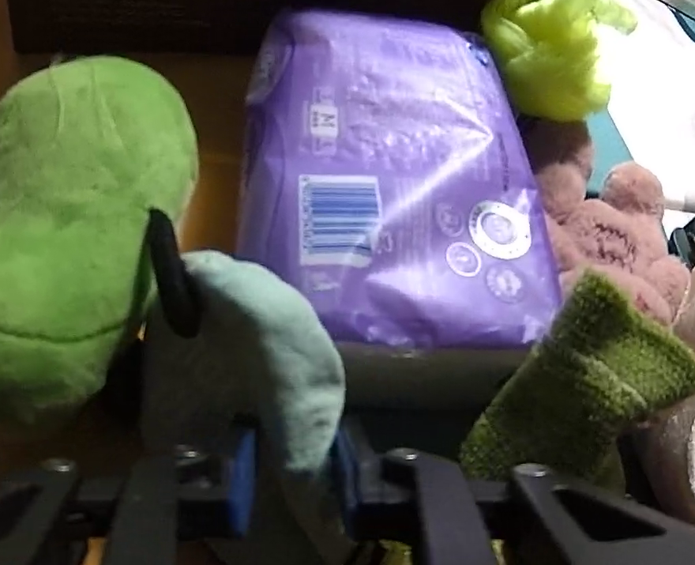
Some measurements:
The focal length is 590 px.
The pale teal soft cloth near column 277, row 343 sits 12.4 cm from the camera.
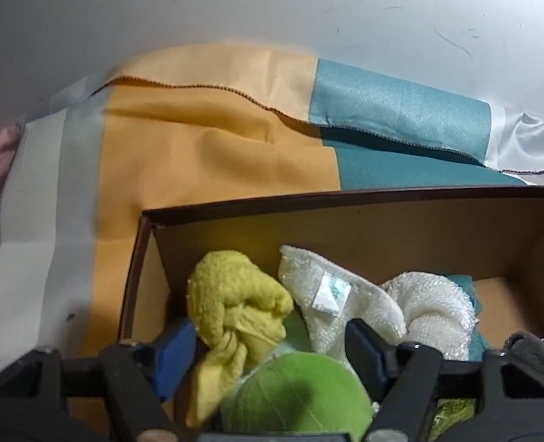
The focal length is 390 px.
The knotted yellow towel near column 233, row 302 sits 21.6 cm from the camera.
